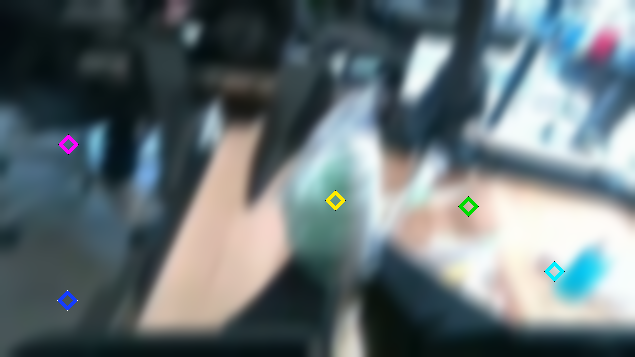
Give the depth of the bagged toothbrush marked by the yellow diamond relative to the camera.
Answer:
8.2 centimetres
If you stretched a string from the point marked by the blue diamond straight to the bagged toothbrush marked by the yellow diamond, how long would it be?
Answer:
142.6 centimetres
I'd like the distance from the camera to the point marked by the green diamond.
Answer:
61.7 centimetres
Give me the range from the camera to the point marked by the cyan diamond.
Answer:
53.9 centimetres
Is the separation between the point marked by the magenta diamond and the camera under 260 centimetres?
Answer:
yes
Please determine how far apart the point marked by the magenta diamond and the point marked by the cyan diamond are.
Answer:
167.5 centimetres
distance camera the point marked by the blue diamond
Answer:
122.6 centimetres
